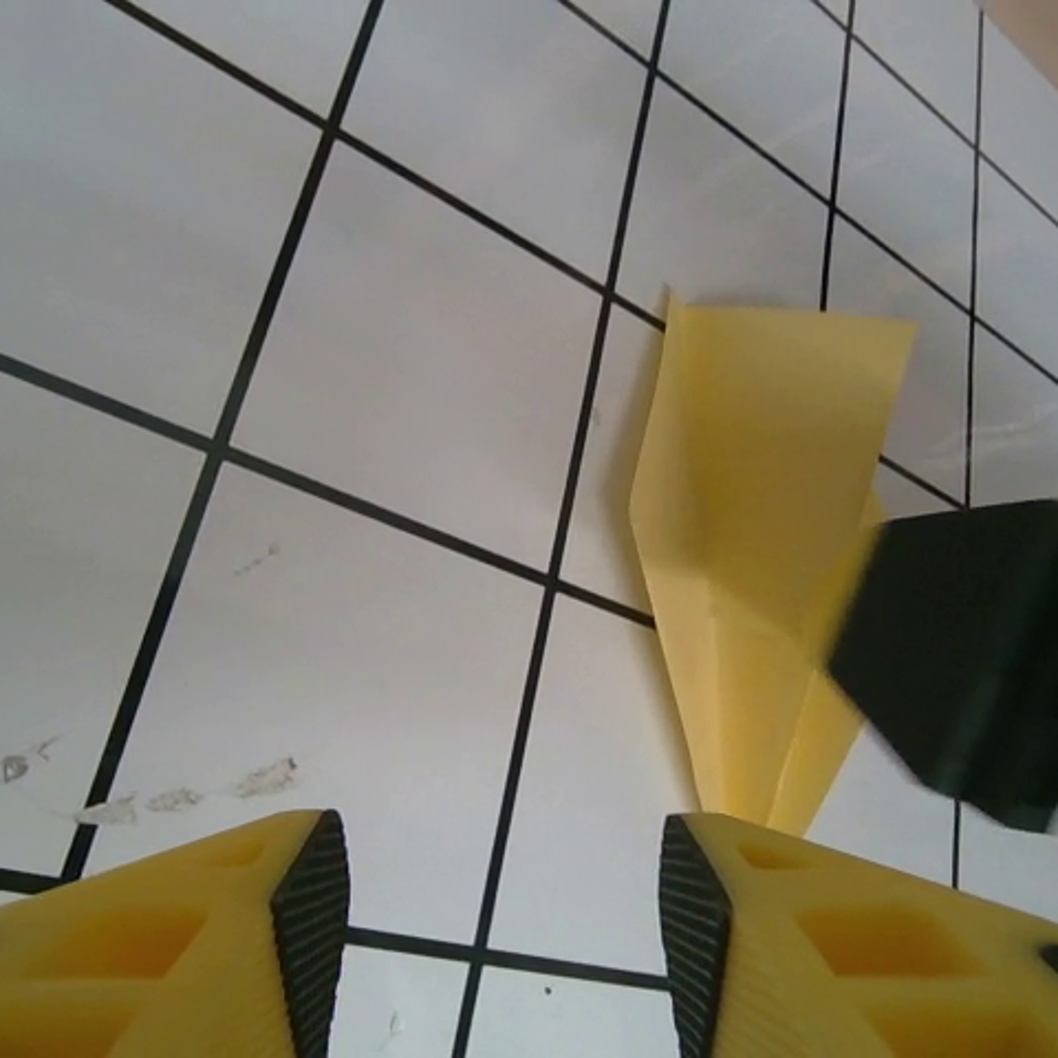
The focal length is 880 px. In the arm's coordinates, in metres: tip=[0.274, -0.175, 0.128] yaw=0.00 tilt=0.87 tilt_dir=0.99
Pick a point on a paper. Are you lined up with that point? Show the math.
Paper: pixel (752, 505)
Where the gripper would land if it went straight down: (204, 795)
Offset right in the image: about 0.164 m
Offset up in the image: about 0.086 m
Image right, in the arm's axes = (cos(yaw), sin(yaw)) = (cos(0.00), sin(0.00)) = (1.000, 0.000)
Image up, in the arm's axes = (-sin(yaw), cos(yaw)) = (0.000, 1.000)
Move = offset right * image right + offset up * image up = 0.164 * (1.000, 0.000) + 0.086 * (0.000, 1.000) = (0.164, 0.086) m
New position = tip + move = (0.274, -0.175) + (0.164, 0.086) = (0.438, -0.089) m
Length of the move = sqrt(0.164^2 + 0.086^2) = 0.185 m
Lined up (within 0.02 m)? 0.185 >= 0.02, so no
